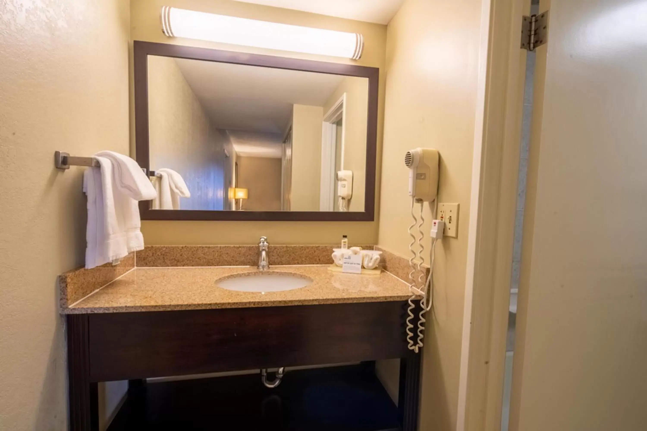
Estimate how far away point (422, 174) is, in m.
1.050
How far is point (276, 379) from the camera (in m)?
1.331
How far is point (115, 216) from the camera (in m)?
0.943
